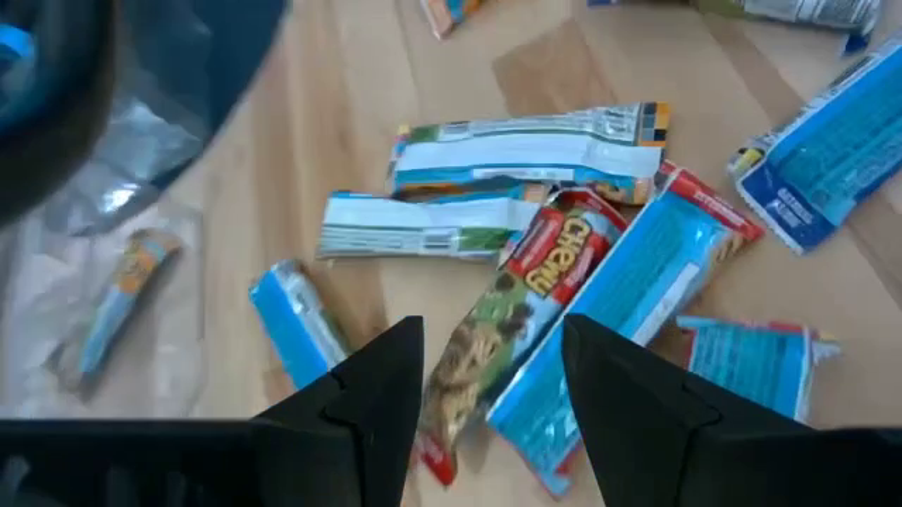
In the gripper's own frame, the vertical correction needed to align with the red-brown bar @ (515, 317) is 25 mm down.
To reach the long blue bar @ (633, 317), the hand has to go right.
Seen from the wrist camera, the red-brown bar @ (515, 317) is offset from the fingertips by 13 mm right.
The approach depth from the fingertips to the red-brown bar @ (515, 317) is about 60 mm.
